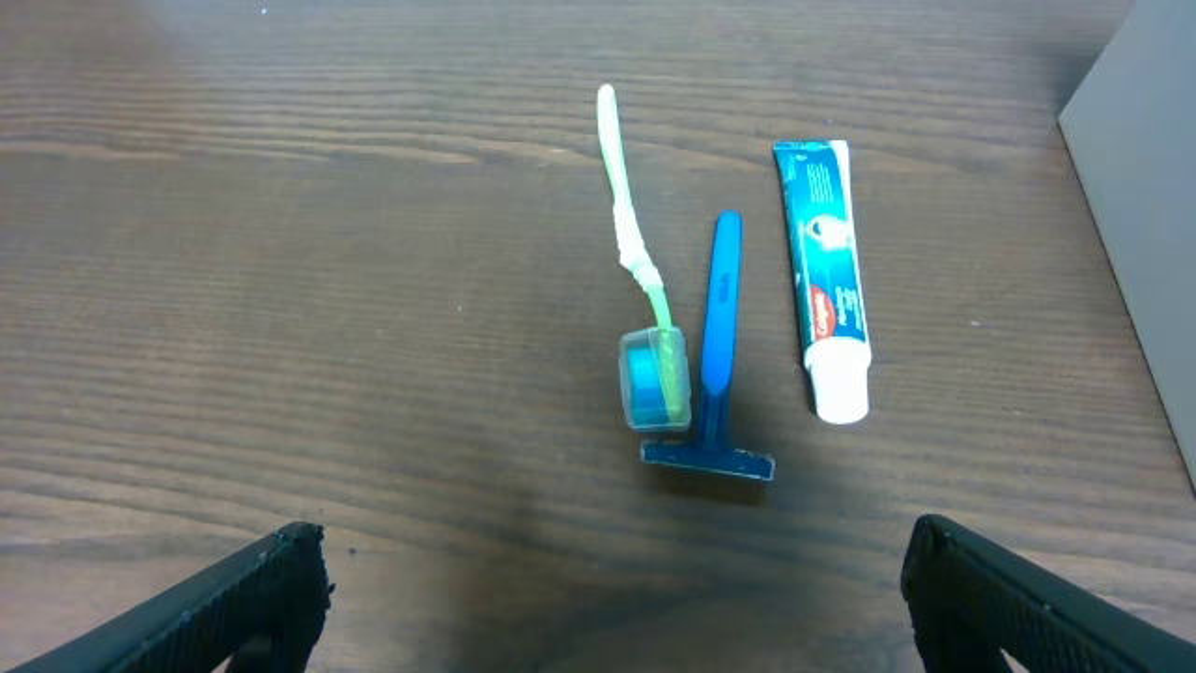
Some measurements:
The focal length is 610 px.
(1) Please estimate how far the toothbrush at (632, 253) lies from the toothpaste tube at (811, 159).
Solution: 8.7 cm
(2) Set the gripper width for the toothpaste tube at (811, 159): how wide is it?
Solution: 2.2 cm
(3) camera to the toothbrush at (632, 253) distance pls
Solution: 25.1 cm
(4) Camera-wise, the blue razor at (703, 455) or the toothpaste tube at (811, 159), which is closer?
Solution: The blue razor
